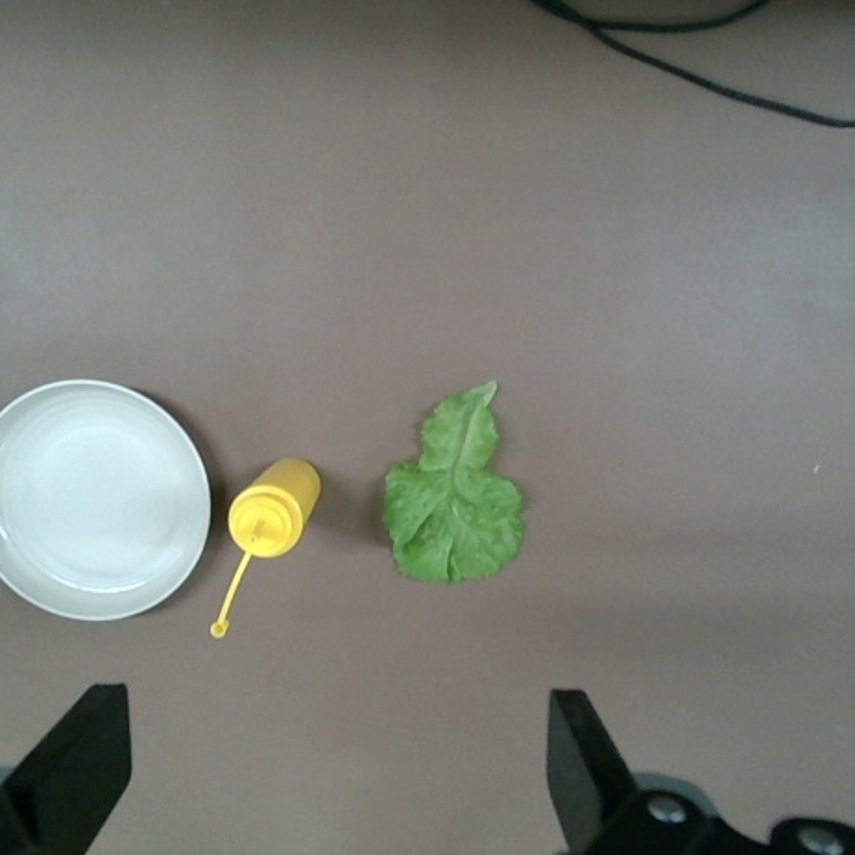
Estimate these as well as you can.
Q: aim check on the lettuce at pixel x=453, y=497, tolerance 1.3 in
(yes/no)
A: No.
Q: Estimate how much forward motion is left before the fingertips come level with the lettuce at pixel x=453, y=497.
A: The fingertips would come level with the lettuce at pixel x=453, y=497 after a forward move of 16.3 in.
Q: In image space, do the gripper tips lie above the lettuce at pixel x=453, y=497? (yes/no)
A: No.
